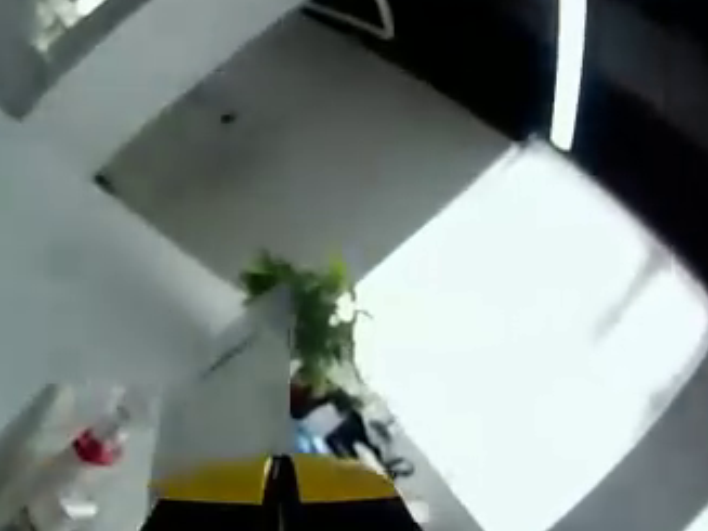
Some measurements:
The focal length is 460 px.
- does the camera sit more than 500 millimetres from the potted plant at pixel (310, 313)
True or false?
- true
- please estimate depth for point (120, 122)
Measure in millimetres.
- approximately 2539 millimetres
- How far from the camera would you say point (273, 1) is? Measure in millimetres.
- approximately 2594 millimetres
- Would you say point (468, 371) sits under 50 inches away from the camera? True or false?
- false
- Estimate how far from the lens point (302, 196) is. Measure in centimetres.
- approximately 290.4 centimetres
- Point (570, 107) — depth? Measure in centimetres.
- approximately 227.4 centimetres
